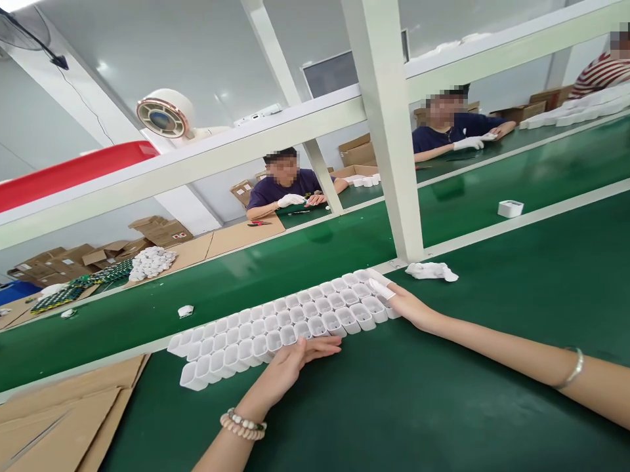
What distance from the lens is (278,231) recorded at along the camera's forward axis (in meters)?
0.904

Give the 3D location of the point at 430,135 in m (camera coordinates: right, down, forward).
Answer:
(0.693, -0.813, 1.364)

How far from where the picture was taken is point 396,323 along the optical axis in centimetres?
38.1

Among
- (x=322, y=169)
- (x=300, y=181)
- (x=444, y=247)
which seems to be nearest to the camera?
(x=444, y=247)

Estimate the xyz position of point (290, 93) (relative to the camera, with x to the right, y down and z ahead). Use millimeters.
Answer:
(-73, -535, 590)

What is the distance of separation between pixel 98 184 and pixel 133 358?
1.687ft

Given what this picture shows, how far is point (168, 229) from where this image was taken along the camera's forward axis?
3403mm

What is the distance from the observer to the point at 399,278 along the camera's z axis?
1.566 ft

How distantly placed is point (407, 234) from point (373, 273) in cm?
12.6

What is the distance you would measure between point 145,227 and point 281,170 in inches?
144.06

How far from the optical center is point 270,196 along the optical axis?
1165 millimetres

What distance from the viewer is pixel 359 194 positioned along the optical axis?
1277mm

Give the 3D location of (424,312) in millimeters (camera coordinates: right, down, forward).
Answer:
(160, 151, 327)

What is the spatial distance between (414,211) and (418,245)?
111 mm

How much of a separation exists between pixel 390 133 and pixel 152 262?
107.8 centimetres

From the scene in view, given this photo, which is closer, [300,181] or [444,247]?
[444,247]

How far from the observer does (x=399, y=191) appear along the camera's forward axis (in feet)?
1.245

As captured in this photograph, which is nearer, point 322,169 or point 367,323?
point 367,323

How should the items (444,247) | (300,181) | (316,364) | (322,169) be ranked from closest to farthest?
1. (316,364)
2. (444,247)
3. (322,169)
4. (300,181)

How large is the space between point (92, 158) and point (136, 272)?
0.821 metres

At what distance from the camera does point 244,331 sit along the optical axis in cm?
40.2

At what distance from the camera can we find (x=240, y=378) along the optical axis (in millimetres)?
367

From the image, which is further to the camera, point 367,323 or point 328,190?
point 328,190
